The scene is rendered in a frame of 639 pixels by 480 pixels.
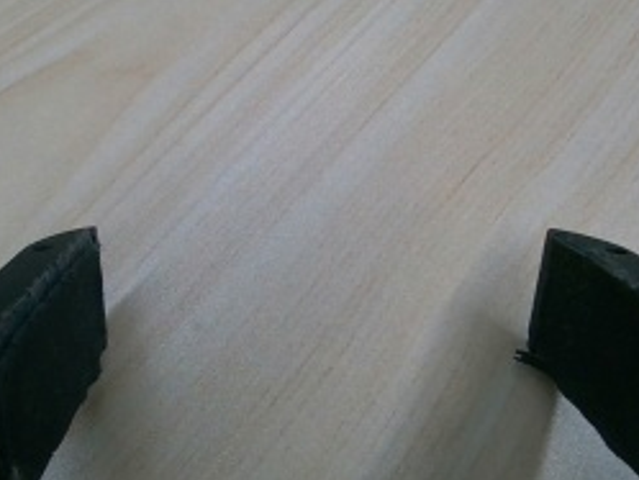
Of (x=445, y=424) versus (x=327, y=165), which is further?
(x=327, y=165)

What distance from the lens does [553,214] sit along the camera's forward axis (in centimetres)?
12.8

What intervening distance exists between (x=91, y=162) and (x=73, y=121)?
0.014m

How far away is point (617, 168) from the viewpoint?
134 millimetres

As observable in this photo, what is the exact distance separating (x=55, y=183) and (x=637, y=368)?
11.7cm

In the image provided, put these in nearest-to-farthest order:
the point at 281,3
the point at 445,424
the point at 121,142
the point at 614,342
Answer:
the point at 614,342 < the point at 445,424 < the point at 121,142 < the point at 281,3

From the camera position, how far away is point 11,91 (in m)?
0.135

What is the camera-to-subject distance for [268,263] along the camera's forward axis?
0.118m

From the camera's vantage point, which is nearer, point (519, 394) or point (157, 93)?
point (519, 394)

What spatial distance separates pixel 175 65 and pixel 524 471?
12.0cm

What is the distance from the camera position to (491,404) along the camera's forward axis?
0.109m

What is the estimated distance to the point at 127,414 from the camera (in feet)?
0.338

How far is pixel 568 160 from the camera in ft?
0.442

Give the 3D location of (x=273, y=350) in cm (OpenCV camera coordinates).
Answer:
(-0.9, 2.2, 11.0)

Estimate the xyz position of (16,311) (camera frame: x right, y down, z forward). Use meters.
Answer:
(-0.036, 0.009, 0.064)

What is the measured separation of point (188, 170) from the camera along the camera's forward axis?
0.128 m

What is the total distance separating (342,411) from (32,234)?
0.252 feet

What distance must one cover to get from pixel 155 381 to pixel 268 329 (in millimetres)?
24

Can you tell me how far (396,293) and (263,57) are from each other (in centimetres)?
7.2

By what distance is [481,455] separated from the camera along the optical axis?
0.342 feet

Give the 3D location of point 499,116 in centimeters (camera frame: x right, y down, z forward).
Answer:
(4.4, -3.0, 14.0)

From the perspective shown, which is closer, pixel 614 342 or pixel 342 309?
pixel 614 342

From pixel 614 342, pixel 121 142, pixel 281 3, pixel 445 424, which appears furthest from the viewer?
pixel 281 3
